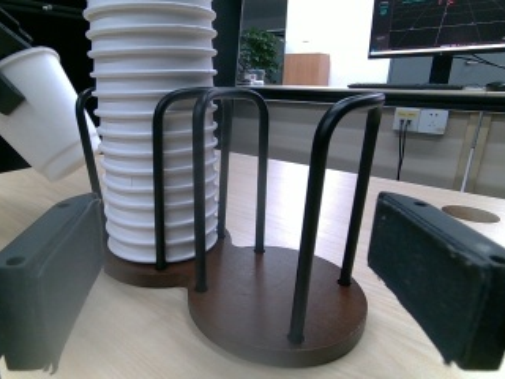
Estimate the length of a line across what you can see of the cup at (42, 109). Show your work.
True span ≈ 7.3 cm
Opposite edges: (10, 143), (70, 82)
Span in the image = √((70 − 10)² + (143 − 82)²) = 86 px
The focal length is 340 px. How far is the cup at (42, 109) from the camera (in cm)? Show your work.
Distance from the camera = focal length × true span ÷ span in the image = 340 × 7.3 ÷ 86 = 28.9 cm
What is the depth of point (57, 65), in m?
0.300
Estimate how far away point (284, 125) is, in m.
1.648
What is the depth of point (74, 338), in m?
0.188
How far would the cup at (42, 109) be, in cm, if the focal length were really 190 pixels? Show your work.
Distance from the camera = focal length × true span ÷ span in the image = 190 × 7.3 ÷ 86 = 16.1 cm
